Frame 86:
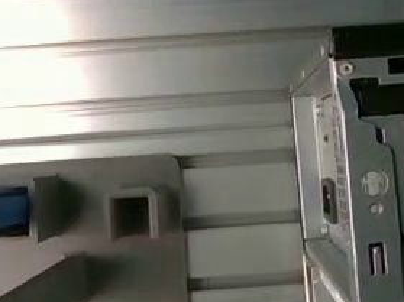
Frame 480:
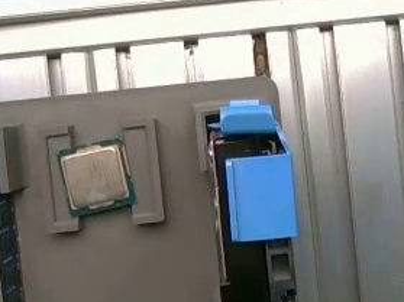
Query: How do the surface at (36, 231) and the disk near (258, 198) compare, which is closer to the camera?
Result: the disk near (258, 198)
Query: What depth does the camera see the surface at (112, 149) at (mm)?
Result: 320 mm
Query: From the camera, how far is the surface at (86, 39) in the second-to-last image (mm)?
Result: 382 mm
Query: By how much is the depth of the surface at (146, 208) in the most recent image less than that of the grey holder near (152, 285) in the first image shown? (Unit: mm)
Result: 50 mm
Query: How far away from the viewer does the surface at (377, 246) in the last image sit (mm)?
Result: 336 mm
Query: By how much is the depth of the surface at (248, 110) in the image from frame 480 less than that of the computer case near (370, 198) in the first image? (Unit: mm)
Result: 27 mm
